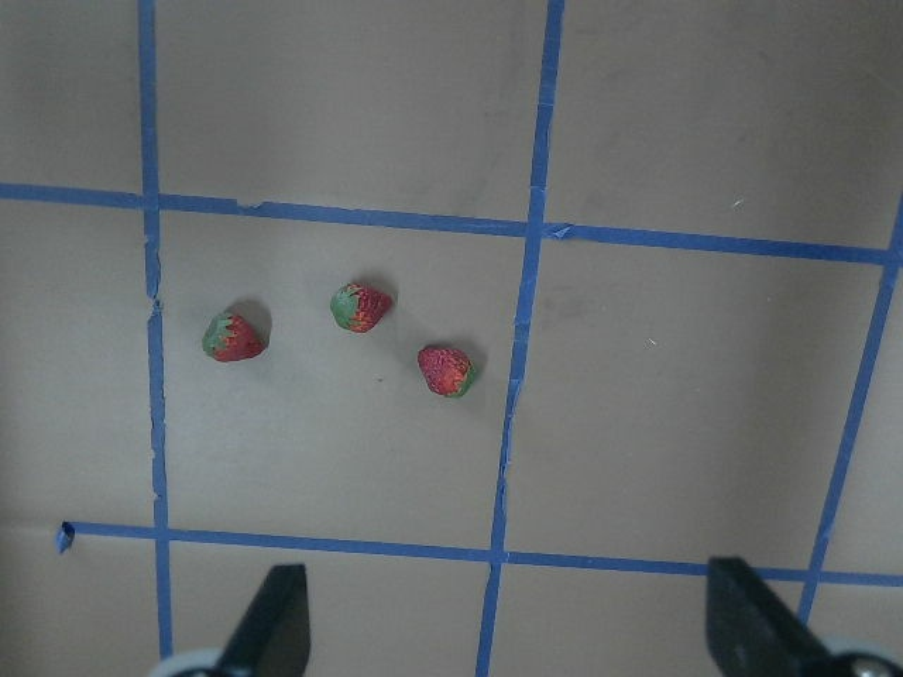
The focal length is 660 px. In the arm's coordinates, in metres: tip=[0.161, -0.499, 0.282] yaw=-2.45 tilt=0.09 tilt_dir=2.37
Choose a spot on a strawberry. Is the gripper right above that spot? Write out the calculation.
Strawberry: at (449, 373)
Going straight down, the gripper lands at: (471, 346)
Gap right in the picture ≈ -0.015 m
Gap up in the picture ≈ -0.011 m
Picture right, in the arm's axes = (cos(yaw), sin(yaw)) = (cos(-2.45), sin(-2.45)) = (-0.770, -0.638)
Picture up, in the arm's axes = (-sin(yaw), cos(yaw)) = (0.638, -0.770)
Move = gap right × picture right + gap up × picture up = -0.015 × (-0.770, -0.638) + (-0.011) × (0.638, -0.770) = (0.005, 0.018) m
Target = tip + move = (0.161, -0.499) + (0.005, 0.018) = (0.166, -0.481) m
Length of the move = √(0.005² + 0.018²) = 0.019 m
Lined up (within 0.02 m)? 0.019 < 0.02, so yes
